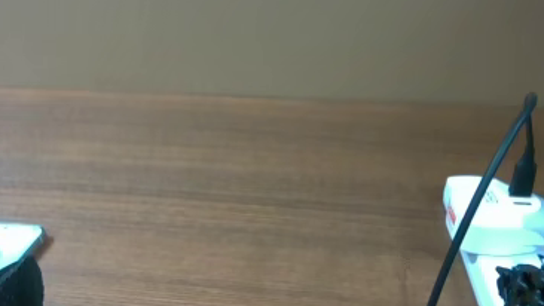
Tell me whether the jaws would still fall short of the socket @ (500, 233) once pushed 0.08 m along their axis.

yes

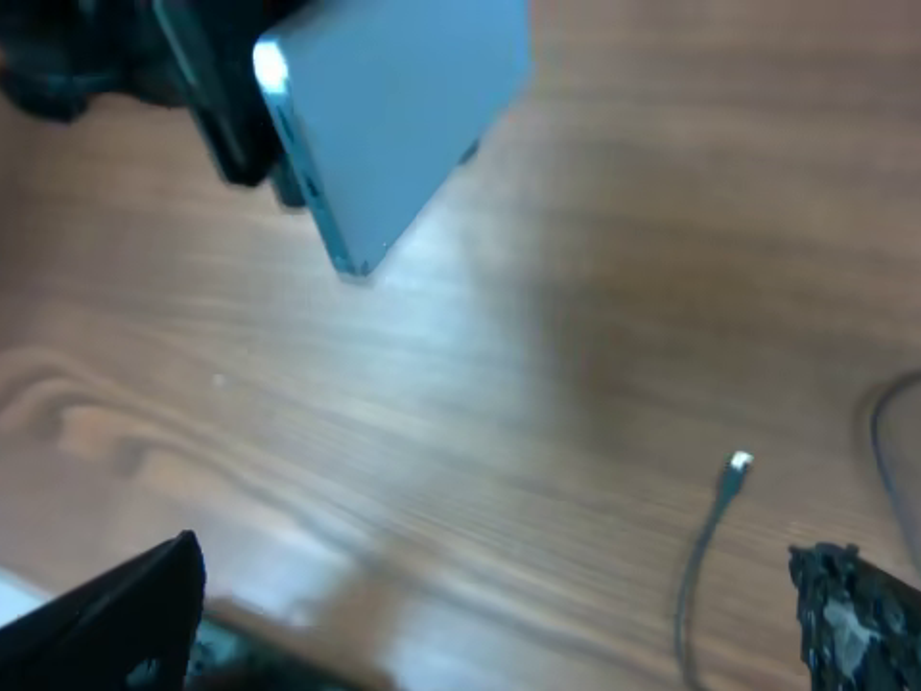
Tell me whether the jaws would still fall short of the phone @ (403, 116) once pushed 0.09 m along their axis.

yes

